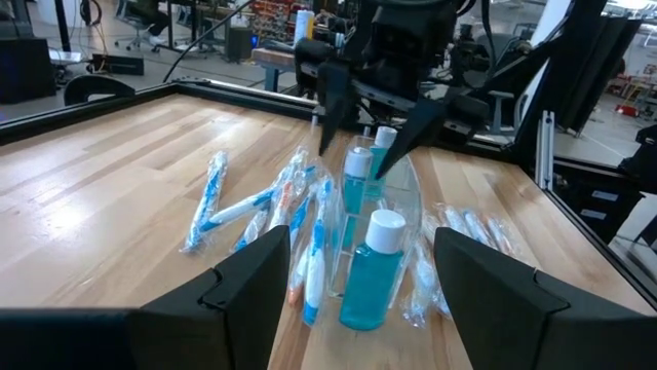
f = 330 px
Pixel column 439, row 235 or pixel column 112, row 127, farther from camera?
That would be pixel column 112, row 127.

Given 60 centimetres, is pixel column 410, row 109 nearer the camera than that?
yes

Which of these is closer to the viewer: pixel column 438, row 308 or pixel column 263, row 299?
Pixel column 263, row 299, by the look of it.

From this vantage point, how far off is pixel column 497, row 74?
It's roughly 62.4 centimetres from the lens.

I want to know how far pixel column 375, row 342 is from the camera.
Estimated at 24.3 centimetres.

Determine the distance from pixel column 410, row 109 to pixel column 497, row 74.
43.1 centimetres or so.

